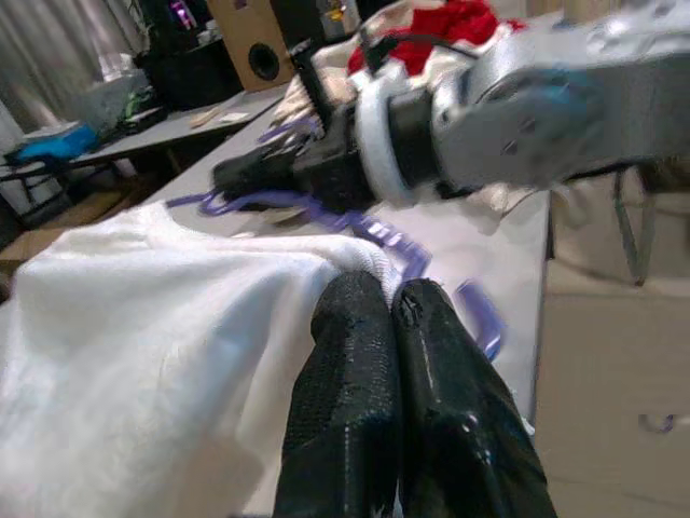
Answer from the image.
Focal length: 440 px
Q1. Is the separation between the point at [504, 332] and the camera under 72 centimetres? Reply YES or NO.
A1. YES

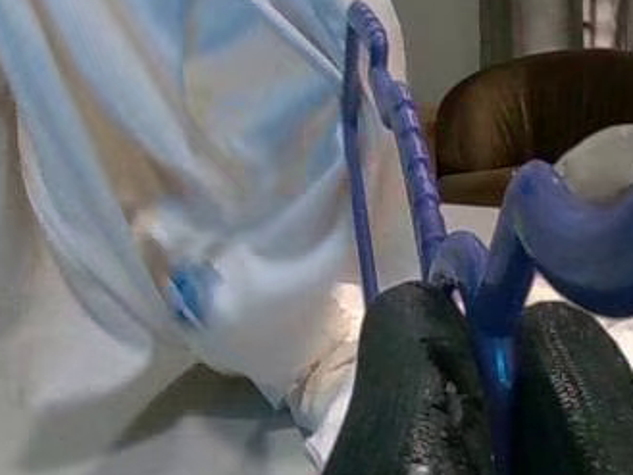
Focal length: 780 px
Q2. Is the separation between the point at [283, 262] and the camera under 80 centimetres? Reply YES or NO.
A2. YES

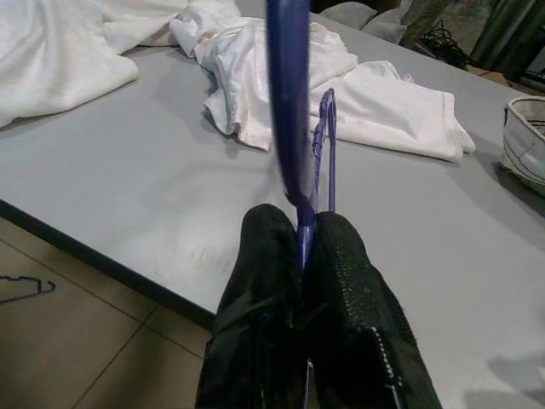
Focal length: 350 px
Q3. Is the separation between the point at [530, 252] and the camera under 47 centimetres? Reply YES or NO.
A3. YES

